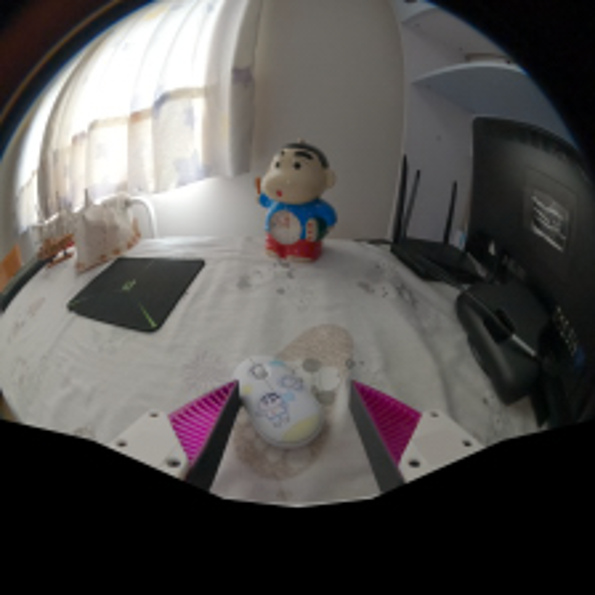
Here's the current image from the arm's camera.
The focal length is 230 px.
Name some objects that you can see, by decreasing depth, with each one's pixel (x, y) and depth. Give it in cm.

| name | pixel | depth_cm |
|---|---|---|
| cartoon boy figurine | [296, 179] | 34.0 |
| black mouse pad | [134, 293] | 32.3 |

